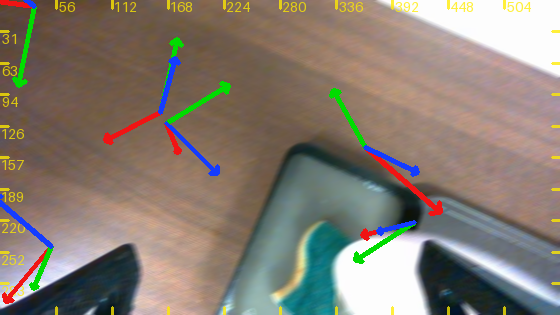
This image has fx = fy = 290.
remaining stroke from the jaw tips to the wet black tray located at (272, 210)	0.238 metres.
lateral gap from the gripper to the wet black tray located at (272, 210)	0.011 metres to the left.
